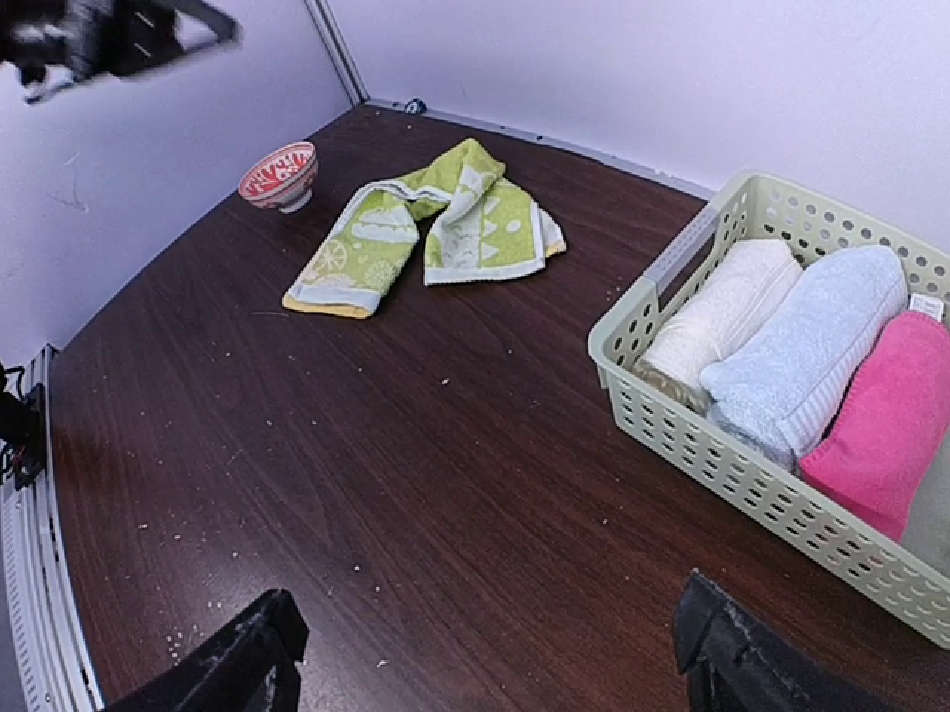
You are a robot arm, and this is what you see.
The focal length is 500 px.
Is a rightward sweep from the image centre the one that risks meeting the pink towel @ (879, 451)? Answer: yes
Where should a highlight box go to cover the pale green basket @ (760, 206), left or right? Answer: right
